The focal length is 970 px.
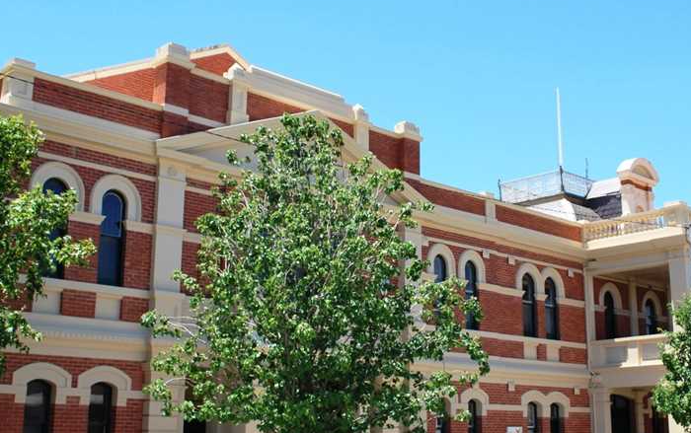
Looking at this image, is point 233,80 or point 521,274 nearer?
point 233,80

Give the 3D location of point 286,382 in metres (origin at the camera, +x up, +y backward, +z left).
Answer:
(-2.55, -14.84, 0.90)

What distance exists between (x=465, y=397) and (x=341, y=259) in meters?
11.4

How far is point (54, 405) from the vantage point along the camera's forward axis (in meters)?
17.4

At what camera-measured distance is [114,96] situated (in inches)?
764

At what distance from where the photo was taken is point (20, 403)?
17000mm

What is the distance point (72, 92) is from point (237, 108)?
4.05m

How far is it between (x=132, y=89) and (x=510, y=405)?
1331 centimetres

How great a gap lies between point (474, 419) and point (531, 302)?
434 cm

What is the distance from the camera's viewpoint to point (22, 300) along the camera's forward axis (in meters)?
17.1

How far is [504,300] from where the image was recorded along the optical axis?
1068 inches

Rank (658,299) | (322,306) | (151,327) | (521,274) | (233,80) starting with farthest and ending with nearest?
(658,299) → (521,274) → (233,80) → (151,327) → (322,306)

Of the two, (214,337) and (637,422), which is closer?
(214,337)

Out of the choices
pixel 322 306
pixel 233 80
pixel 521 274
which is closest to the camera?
pixel 322 306

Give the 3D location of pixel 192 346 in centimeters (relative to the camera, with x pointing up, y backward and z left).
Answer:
(-215, -1594, 252)

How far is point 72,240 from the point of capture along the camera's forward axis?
17196mm

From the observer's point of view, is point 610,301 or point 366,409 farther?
point 610,301

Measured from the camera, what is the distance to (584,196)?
35016 mm

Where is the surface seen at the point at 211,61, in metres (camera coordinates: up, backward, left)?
(4.09, -25.48, 3.53)

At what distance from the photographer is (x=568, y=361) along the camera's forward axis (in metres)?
28.7

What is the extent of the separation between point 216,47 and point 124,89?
4637 mm

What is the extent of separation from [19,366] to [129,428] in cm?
254

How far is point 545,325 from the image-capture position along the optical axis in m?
28.4
